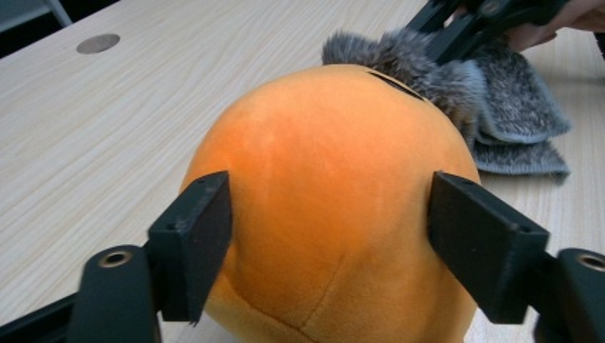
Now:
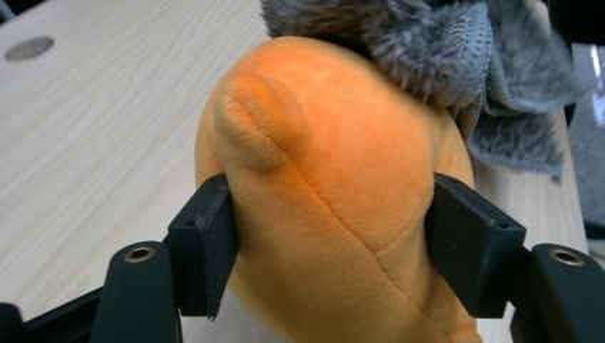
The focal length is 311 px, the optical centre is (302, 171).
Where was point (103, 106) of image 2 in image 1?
[163, 95]
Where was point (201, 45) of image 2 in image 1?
[254, 46]
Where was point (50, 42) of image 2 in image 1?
[116, 38]
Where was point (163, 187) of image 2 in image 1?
hidden
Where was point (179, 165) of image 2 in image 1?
hidden
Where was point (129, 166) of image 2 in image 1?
[187, 149]
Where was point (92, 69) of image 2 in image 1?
[153, 63]
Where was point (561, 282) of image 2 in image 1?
on the gripper
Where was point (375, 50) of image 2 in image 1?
moved
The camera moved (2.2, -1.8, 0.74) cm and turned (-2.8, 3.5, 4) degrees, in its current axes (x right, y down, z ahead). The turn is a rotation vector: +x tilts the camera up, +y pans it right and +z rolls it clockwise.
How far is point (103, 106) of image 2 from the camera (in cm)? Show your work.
Same point in image 1: (163, 95)
Lens distortion: small
With the camera's turn undone = (163, 95) rotated by (2.8, -3.5, -4) degrees = (132, 87)
Shift in x = 132 - 103 = 29 px
Pixels from centre = 132 - 302 = -170 px
Depth = (focal length * move right - pixels from centre * move ahead) / shift = (311 * 2.2 - (-170) * 0.74) / 29 = (684.2 - (-125.8)) / 29 = 810 / 29 = 27.9 cm
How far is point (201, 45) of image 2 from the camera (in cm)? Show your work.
Same point in image 1: (254, 46)
Lens distortion: small
With the camera's turn undone = (254, 46) rotated by (2.8, -3.5, -4) degrees = (224, 31)
Shift in x = 224 - 201 = 23 px
Pixels from centre = 224 - 302 = -78 px
Depth = (focal length * move right - pixels from centre * move ahead) / shift = (311 * 2.2 - (-78) * 0.74) / 23 = (684.2 - (-57.72)) / 23 = 741.92 / 23 = 32.3 cm
